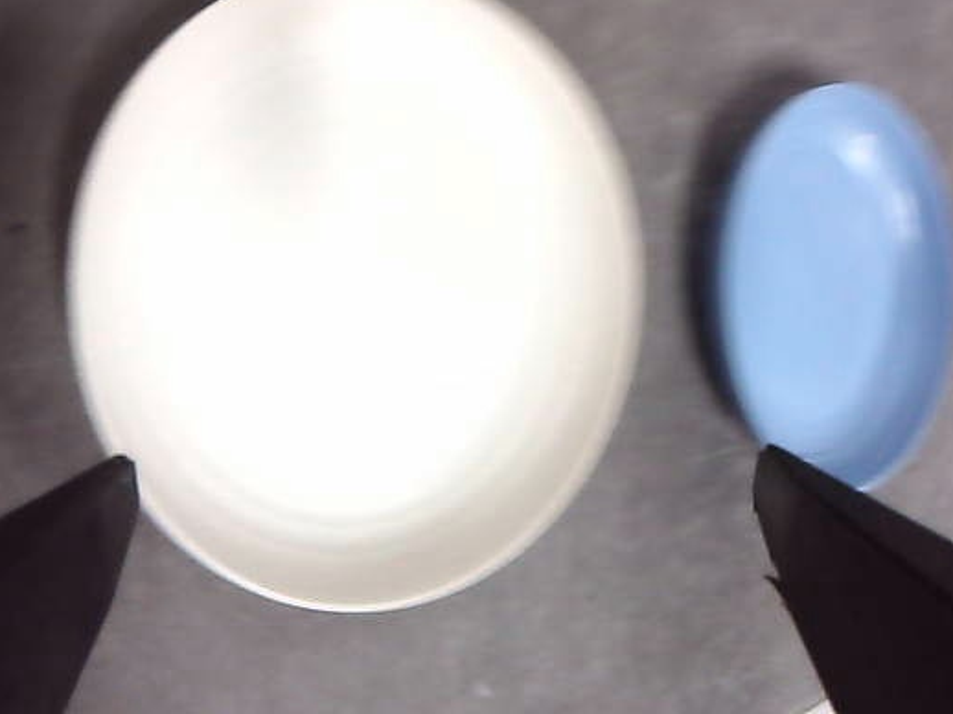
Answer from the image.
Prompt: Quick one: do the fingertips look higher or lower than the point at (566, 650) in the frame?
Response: higher

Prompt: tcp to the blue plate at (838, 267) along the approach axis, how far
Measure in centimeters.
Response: 30.1 cm

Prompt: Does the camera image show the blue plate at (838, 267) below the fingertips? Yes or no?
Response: no

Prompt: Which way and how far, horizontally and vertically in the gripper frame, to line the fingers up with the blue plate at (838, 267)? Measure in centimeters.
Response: right: 19.9 cm, down: 7.8 cm

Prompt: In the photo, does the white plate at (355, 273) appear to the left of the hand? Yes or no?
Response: yes

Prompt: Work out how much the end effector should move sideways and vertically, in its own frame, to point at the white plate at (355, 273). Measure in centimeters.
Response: left: 3.3 cm, down: 2.7 cm

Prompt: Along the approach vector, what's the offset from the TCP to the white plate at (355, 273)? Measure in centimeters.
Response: 15.7 cm

